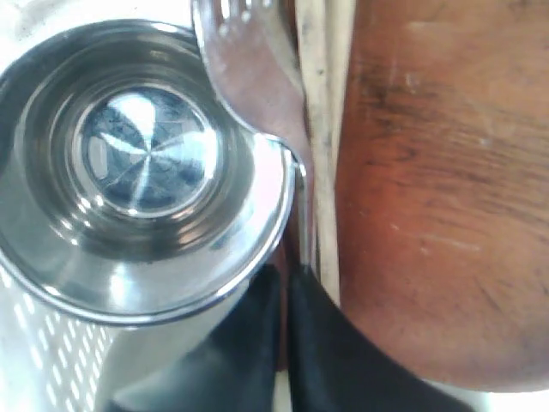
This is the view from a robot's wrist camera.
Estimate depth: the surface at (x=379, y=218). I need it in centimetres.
approx. 13.7cm
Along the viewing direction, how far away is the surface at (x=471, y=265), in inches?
approx. 4.9in
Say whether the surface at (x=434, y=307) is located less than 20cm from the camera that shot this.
yes
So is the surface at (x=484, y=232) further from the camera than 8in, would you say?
no
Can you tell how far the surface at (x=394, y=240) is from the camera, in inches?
approx. 5.4in
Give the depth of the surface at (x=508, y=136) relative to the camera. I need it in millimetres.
approx. 103mm
